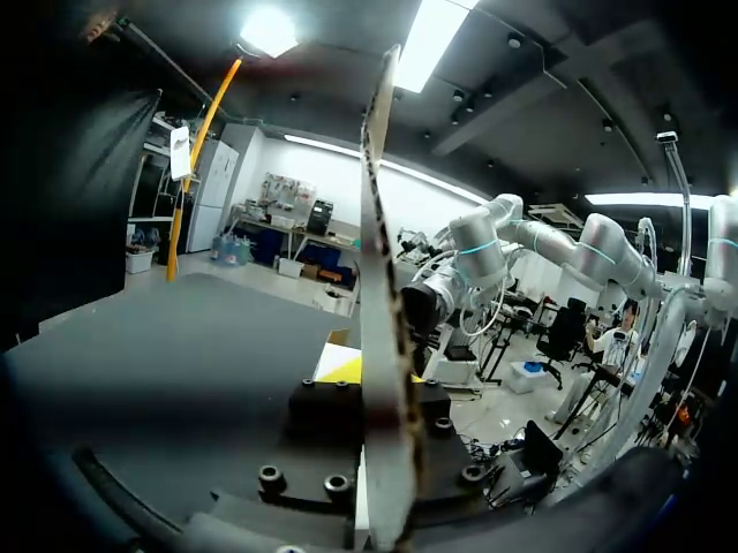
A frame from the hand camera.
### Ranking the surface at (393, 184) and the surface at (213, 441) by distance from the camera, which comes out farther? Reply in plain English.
The surface at (393, 184), I'd say.

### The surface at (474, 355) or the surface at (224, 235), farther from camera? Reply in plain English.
Probably the surface at (224, 235).

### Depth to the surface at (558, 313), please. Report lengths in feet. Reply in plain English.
The surface at (558, 313) sits about 8.5 feet away.

